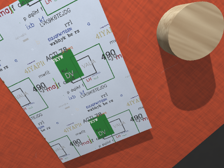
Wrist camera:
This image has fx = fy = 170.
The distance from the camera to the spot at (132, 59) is 0.188 m.
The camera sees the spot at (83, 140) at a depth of 0.206 m.
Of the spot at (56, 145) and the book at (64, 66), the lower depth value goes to the book at (64, 66).
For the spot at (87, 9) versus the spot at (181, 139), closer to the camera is the spot at (87, 9).
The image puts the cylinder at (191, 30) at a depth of 0.153 m.
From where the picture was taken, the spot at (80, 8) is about 0.158 m away.
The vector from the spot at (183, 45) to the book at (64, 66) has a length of 0.112 m.
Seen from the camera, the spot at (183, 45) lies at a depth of 0.157 m.
